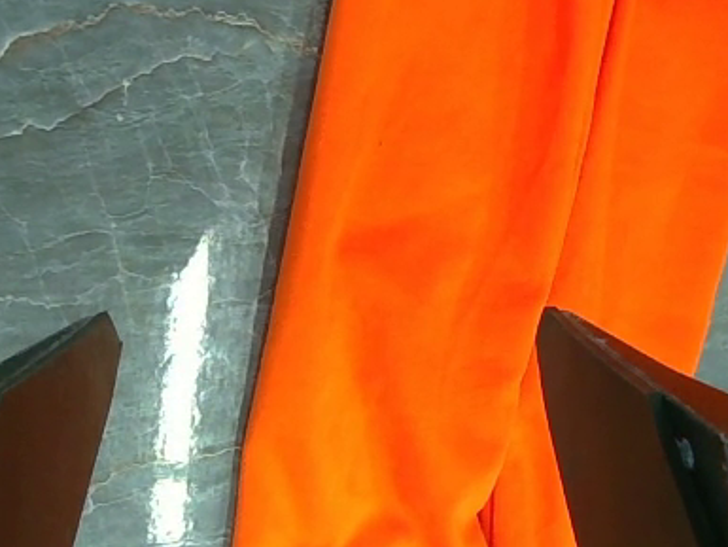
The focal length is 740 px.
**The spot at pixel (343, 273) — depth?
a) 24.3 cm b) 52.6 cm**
a

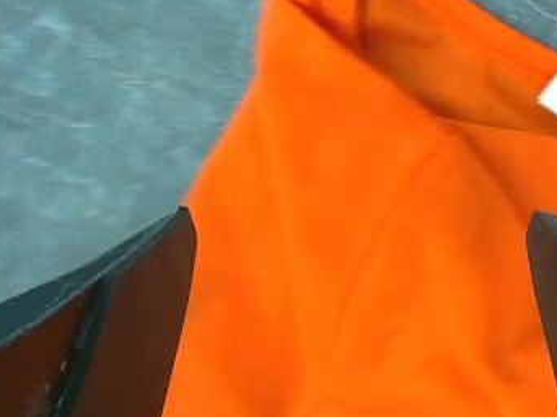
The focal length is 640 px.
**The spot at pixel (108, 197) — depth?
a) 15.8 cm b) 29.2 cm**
b

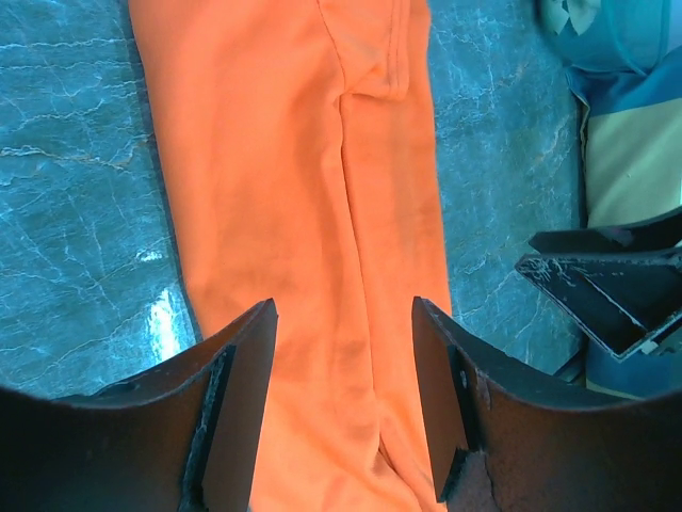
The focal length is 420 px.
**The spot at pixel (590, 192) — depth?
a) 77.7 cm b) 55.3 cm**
b

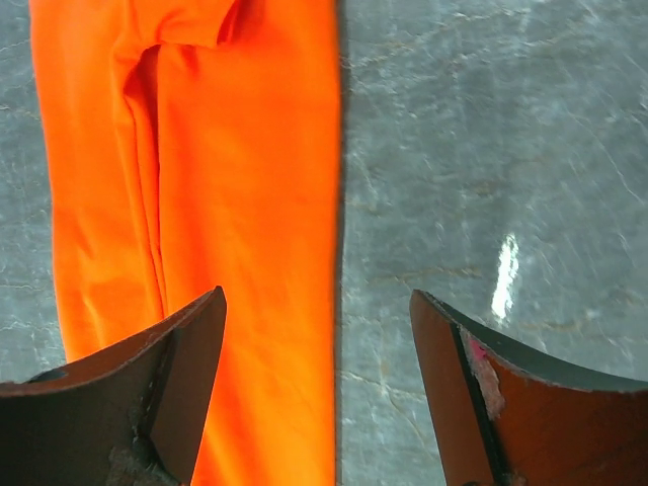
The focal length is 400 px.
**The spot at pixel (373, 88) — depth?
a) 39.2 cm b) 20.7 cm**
b

